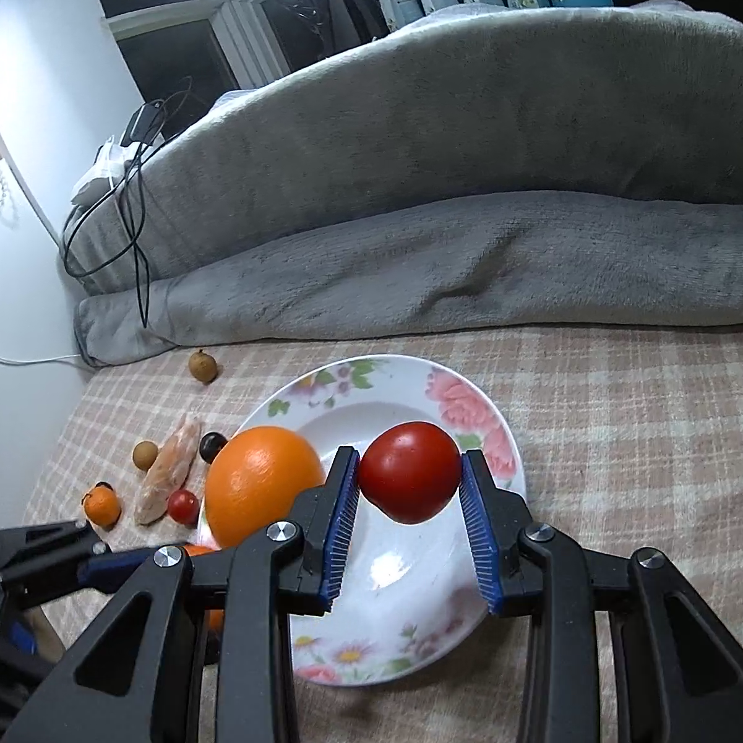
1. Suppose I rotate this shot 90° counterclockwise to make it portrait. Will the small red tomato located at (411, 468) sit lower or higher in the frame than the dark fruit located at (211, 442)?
higher
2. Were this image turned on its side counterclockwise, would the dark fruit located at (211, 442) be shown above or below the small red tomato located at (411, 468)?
below
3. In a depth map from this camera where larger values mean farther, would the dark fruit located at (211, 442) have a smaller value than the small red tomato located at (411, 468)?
no
